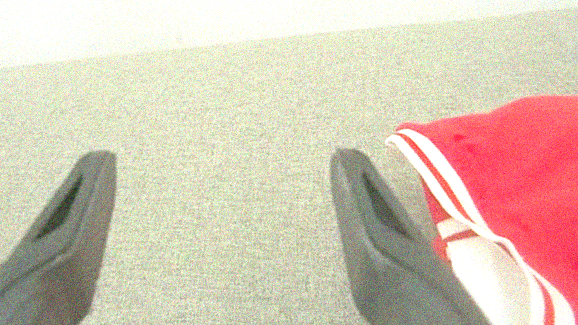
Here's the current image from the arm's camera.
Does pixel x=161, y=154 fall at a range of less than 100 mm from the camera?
no
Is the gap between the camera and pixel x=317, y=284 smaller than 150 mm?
no
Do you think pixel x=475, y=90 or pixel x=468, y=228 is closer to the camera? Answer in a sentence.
For pixel x=475, y=90 versus pixel x=468, y=228, closer to the camera is pixel x=468, y=228.
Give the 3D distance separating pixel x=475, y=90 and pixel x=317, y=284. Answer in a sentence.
In the real scene, pixel x=475, y=90 and pixel x=317, y=284 are separated by 173 mm, point to point.
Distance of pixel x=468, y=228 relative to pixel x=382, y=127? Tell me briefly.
Straight-line distance, pixel x=382, y=127 to pixel x=468, y=228: 125 mm.
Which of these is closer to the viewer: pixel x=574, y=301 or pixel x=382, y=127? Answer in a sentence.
Comparing how far pixel x=574, y=301 and pixel x=382, y=127 are from the camera, the nearer is pixel x=574, y=301.
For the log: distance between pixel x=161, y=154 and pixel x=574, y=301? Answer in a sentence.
The real-world distance between pixel x=161, y=154 and pixel x=574, y=301 is approximately 230 mm.
